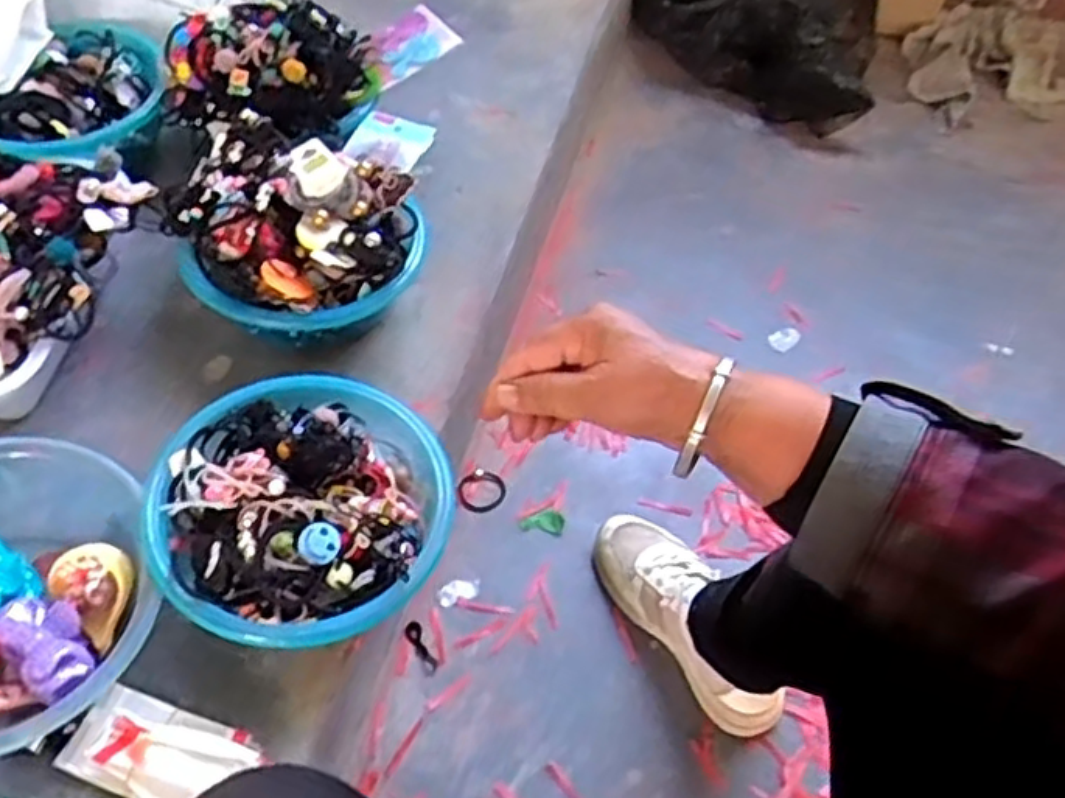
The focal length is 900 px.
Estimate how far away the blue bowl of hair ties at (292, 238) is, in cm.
84.0
